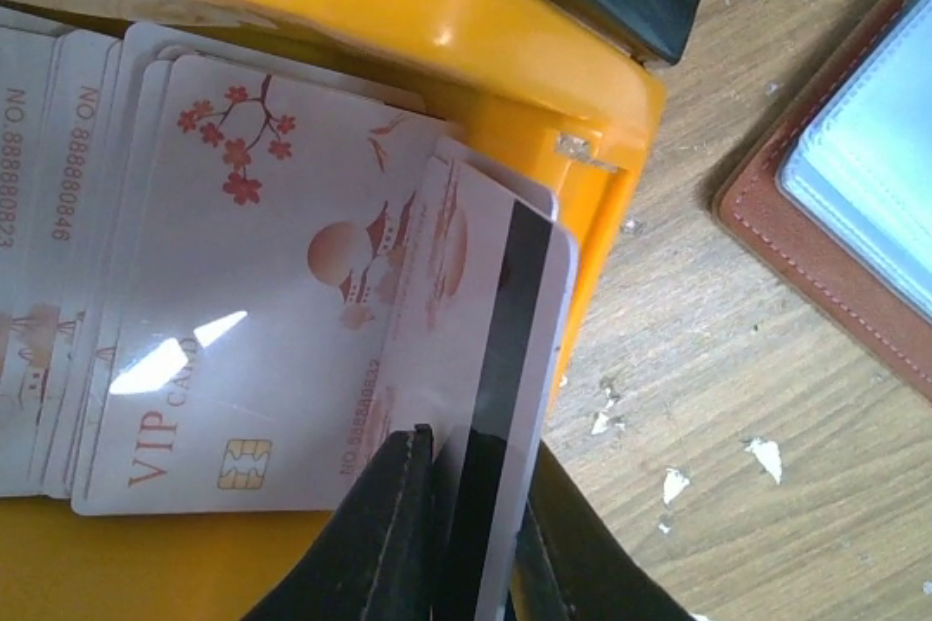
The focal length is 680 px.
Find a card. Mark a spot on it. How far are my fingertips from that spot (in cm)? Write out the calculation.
Where the fingertips would meet: pixel (462, 472), depth ≈ 9.5 cm
Card: pixel (255, 317), depth ≈ 12.4 cm
Ahead = object depth - fingertip depth = 12.4 - 9.5 = 2.9 cm
Right of the fingertips ≈ -3.8 cm
Down from the fingertips ≈ -1.8 cm
Straight-line distance = sqrt(ahead^2 + right^2 + down^2) = sqrt(2.9^2 + (-3.8)^2 + (-1.8)^2) = 5.1 cm
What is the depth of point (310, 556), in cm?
6.1
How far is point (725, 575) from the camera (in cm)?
17.4
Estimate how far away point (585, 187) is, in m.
0.10
